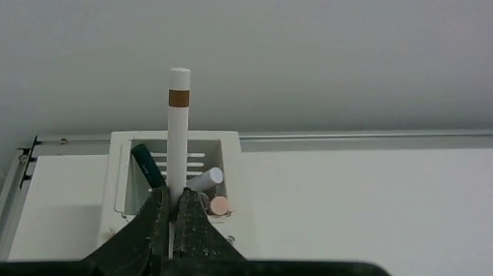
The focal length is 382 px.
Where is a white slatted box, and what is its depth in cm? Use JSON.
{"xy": [119, 179], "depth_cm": 28.5}
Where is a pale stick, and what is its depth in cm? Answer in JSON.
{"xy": [207, 179], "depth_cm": 29.0}
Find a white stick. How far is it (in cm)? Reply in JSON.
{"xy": [179, 126], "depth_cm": 13.3}
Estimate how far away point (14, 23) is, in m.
0.425
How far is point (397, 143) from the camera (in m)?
0.520
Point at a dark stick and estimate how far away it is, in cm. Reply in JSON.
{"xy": [147, 164], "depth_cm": 30.6}
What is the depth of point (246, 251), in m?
0.250
